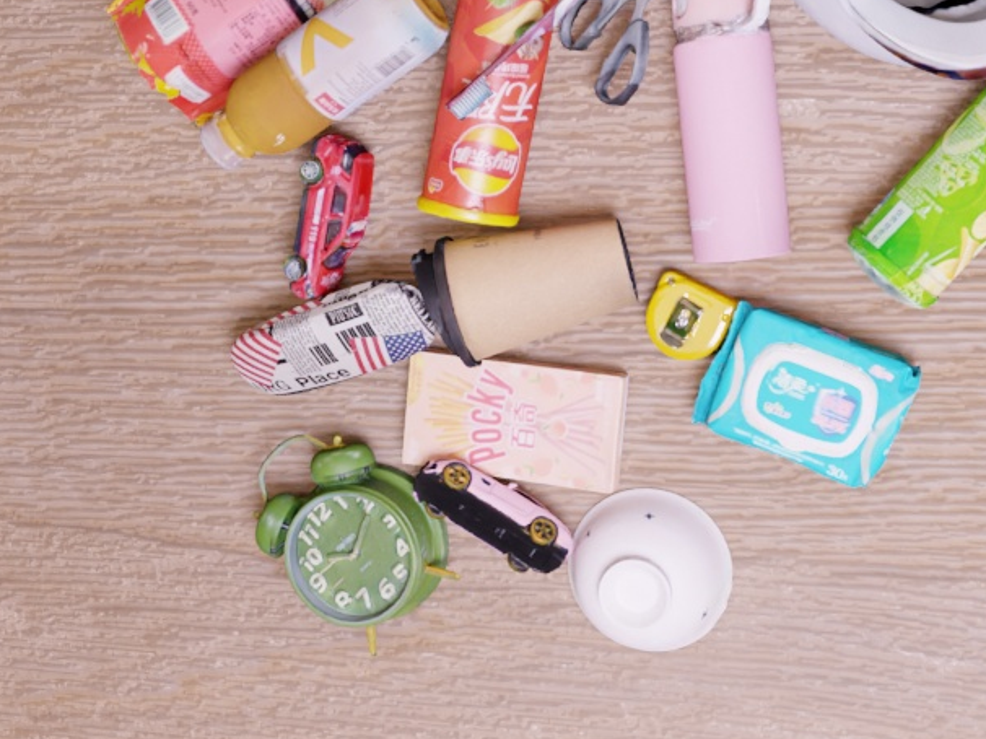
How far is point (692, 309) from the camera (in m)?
1.008
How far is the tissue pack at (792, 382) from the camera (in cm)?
99.7
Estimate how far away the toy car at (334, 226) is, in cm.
106.6
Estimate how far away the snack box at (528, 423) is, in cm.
106.1
